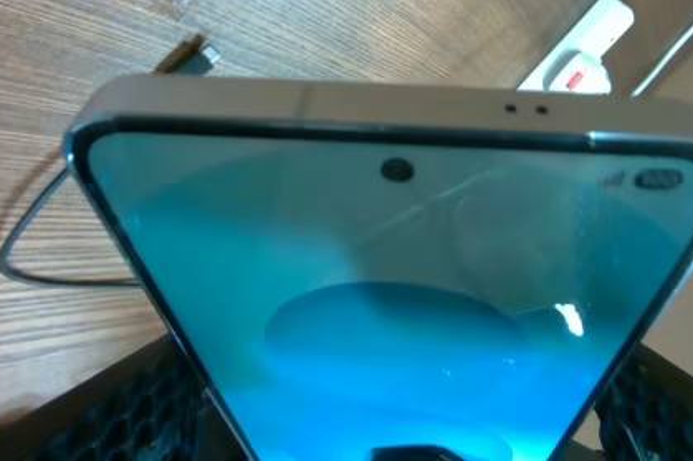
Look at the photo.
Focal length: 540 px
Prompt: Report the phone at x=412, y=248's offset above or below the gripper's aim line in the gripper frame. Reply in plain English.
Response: 1.4in up relative to the gripper axis.

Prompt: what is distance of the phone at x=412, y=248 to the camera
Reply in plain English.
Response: Close to 2.5in.

